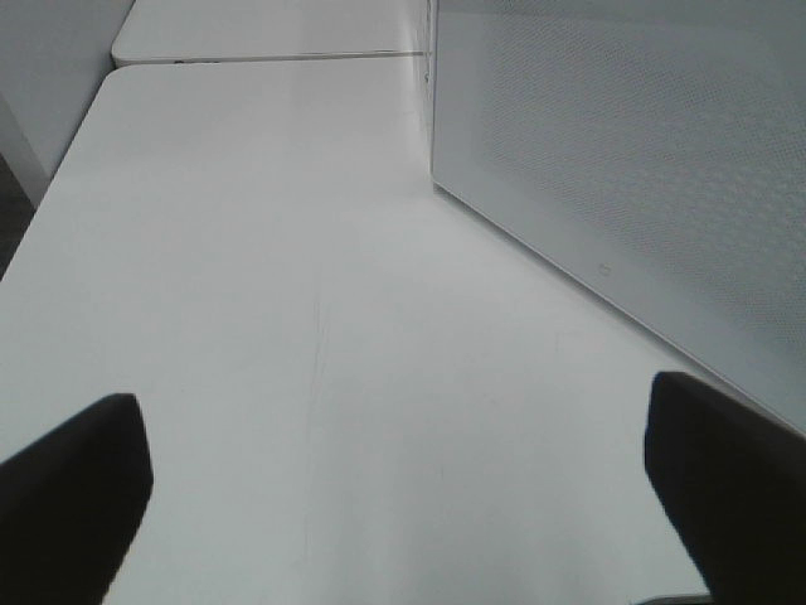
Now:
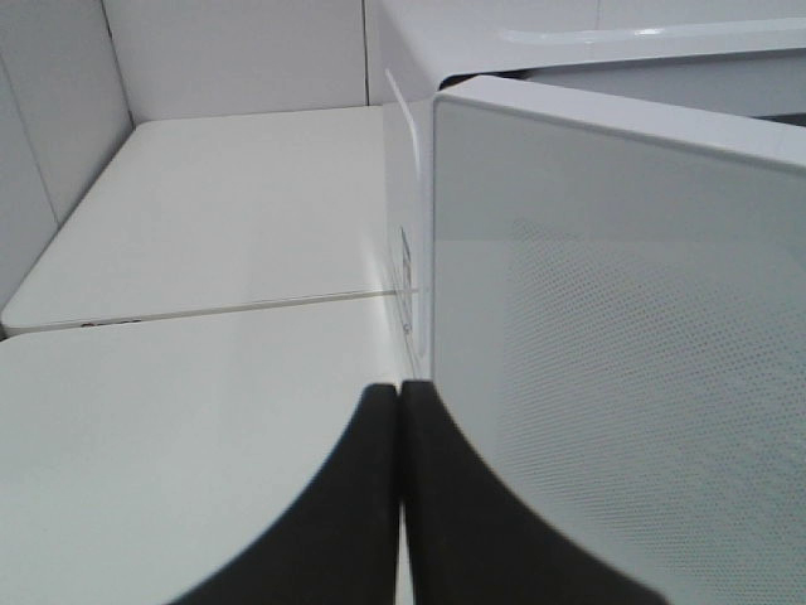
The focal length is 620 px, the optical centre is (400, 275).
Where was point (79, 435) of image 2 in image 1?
[186, 136]
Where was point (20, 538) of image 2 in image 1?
[156, 192]
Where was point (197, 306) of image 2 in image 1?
[262, 54]
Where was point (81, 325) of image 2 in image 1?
[174, 62]
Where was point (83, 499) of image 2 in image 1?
[195, 174]
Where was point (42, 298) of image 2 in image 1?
[140, 39]
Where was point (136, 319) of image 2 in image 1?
[216, 60]
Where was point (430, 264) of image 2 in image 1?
[436, 4]
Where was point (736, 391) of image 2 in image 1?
[604, 85]
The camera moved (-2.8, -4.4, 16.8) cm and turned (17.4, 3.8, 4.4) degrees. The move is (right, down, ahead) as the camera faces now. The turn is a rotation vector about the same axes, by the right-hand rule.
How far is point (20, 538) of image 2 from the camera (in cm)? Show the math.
Same point in image 1: (156, 192)
Lens distortion: small
Corrected for the turn = (156, 192) rotated by (-17.4, -3.8, -4.4) degrees = (106, 404)
Parallax in y = 404 - 538 = -134 px
Pixels from centre = 404 - 275 = 129 px
Depth = (focal length * move down - pixels from centre * move ahead) / parallax = (620 * (-4.4) - 129 * 16.8) / (-134) = (-2728 - 2167.2) / (-134) = -4895.2 / (-134) = 36.5 cm
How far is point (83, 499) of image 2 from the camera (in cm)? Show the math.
Same point in image 1: (195, 174)
Lens distortion: small
Corrected for the turn = (195, 174) rotated by (-17.4, -3.8, -4.4) degrees = (148, 382)
Parallax in y = 382 - 499 = -117 px
Pixels from centre = 382 - 275 = 107 px
Depth = (focal length * move down - pixels from centre * move ahead) / parallax = (620 * (-4.4) - 107 * 16.8) / (-117) = (-2728 - 1797.6) / (-117) = -4525.6 / (-117) = 38.7 cm
